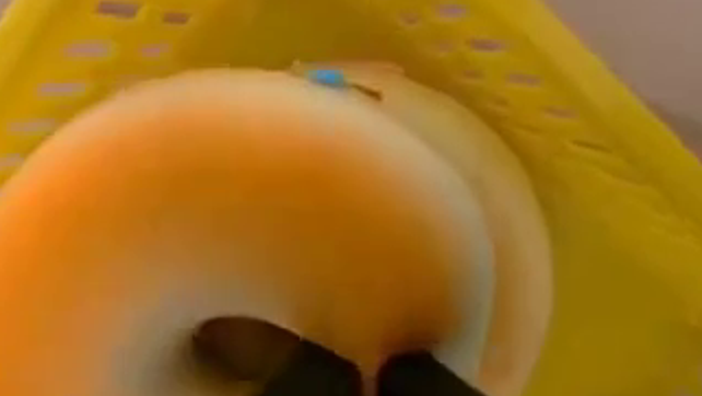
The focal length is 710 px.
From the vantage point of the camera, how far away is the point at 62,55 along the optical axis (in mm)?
98

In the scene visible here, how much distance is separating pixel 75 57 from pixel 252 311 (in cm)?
4.5

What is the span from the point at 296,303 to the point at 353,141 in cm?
2.2

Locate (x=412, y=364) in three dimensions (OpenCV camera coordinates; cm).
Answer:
(0.8, 2.1, 9.1)

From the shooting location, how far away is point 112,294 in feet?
0.300

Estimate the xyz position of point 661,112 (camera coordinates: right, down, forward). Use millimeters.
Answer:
(62, -17, 149)

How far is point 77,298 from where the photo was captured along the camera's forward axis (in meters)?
0.091

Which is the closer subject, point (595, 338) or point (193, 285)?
point (193, 285)

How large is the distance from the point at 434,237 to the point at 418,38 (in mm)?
55

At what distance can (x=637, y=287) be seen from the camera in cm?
15.6

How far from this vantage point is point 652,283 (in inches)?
6.11

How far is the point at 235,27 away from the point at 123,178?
5.7cm

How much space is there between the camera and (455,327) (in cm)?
9.6

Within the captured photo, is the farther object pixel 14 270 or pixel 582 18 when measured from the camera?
pixel 582 18

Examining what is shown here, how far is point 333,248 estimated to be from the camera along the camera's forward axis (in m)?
0.091

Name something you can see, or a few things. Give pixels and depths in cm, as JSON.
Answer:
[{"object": "orange doughnut", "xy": [235, 272], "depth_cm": 9.2}, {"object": "yellow basket", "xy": [650, 313], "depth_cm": 15.7}]

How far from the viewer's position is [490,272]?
10.3cm

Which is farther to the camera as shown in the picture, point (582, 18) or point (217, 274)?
point (582, 18)
